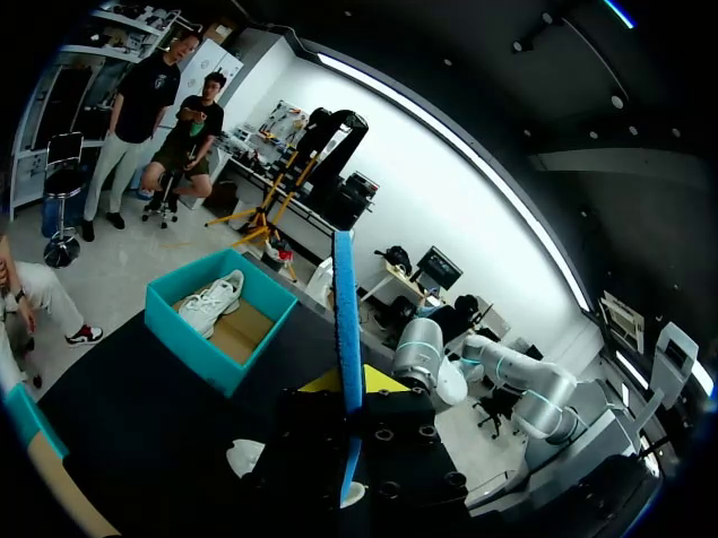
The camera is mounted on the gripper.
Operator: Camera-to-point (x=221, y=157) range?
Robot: roughly 2.238m
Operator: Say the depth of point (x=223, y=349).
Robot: roughly 0.550m
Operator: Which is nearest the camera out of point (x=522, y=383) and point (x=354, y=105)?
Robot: point (x=522, y=383)
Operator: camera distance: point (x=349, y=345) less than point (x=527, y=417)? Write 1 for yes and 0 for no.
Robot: 1
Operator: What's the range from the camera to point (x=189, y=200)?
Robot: roughly 2.285m
